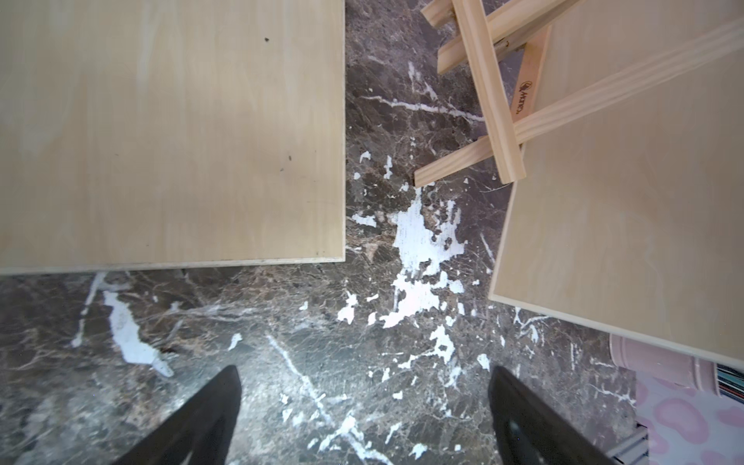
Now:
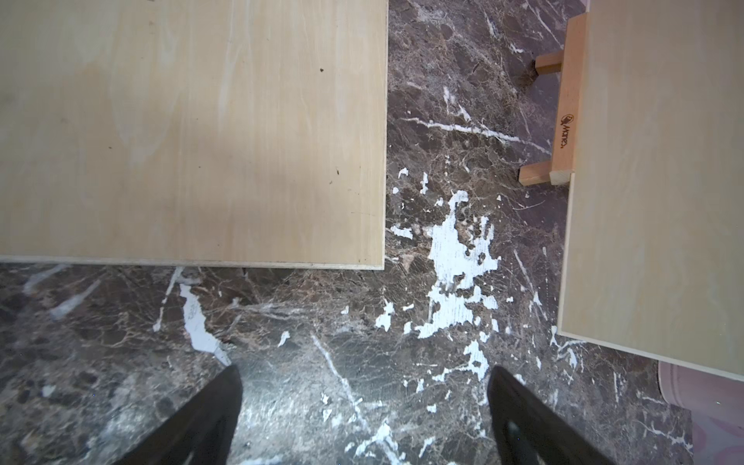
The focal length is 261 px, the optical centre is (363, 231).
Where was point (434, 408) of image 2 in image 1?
[400, 395]
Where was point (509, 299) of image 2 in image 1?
[475, 282]
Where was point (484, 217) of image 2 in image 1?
[450, 201]
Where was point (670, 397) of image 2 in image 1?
[619, 361]
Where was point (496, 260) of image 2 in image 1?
[463, 245]
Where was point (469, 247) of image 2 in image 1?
[435, 232]
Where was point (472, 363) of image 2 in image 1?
[438, 347]
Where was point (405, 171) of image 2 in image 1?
[367, 155]
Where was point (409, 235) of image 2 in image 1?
[373, 223]
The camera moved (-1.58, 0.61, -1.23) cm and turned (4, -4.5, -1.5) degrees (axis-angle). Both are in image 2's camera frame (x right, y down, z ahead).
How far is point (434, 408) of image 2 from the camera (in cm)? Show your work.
In image 1: (400, 395)
Lens distortion: small, but non-square pixels can throw off triangulation
Depth ~ 22.7 cm
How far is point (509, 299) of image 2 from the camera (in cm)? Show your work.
In image 1: (475, 282)
Lens distortion: small
Corrected for the turn = (475, 282) rotated by (-4, 4.5, 1.5) degrees = (501, 307)
Shift in x = 501 - 509 = -8 px, too small to triangulate
Depth ~ 28.4 cm
